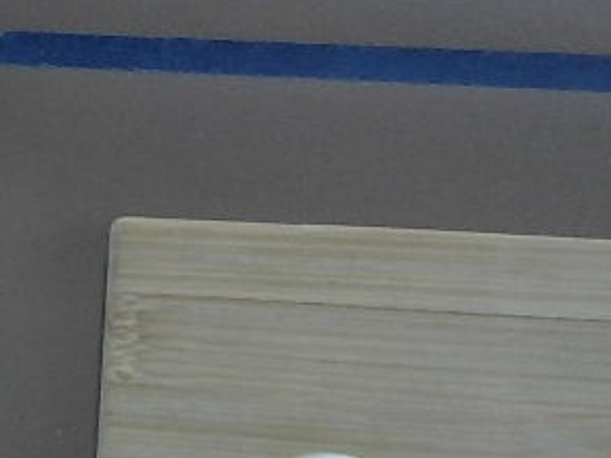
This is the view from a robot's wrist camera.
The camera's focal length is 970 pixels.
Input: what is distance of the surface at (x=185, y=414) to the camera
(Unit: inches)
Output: 10 inches
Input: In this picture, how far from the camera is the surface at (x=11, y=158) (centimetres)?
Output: 27 centimetres
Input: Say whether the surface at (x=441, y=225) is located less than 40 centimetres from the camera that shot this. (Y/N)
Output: Y
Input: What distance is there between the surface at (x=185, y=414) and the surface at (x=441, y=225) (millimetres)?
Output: 84 millimetres
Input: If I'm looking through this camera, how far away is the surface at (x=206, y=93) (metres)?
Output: 0.27 metres
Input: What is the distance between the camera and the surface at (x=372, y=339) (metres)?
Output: 0.25 metres
